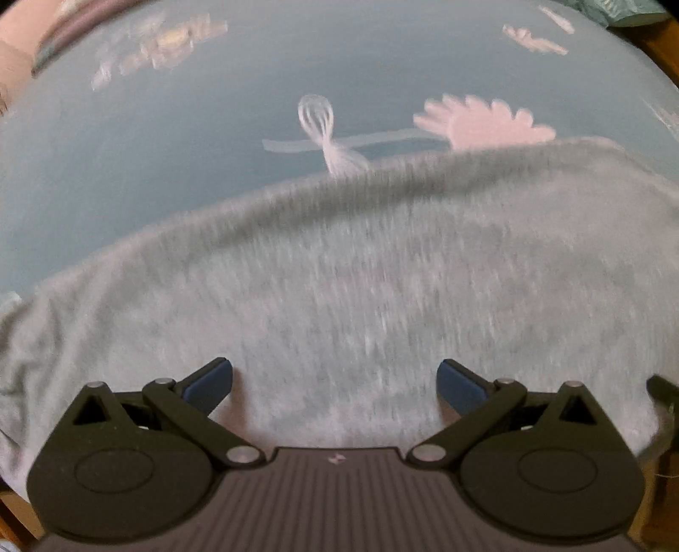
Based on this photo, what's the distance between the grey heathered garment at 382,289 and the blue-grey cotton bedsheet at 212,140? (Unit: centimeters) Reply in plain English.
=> Roughly 17.9 cm in a straight line.
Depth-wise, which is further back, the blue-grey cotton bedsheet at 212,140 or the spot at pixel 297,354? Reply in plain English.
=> Probably the blue-grey cotton bedsheet at 212,140.
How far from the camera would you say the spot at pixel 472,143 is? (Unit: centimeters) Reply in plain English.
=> 21.0 cm, roughly.
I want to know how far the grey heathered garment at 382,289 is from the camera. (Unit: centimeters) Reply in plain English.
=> Close to 17.0 cm.
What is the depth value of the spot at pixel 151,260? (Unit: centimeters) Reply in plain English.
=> Looks like 17.9 cm.
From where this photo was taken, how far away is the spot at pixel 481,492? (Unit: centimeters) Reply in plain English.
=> Maybe 4.7 cm.
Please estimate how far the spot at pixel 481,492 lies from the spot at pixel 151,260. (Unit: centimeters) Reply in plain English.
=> I get 20.5 cm.
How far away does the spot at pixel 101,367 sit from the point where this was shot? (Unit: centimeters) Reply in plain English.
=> Somewhere near 16.0 cm.
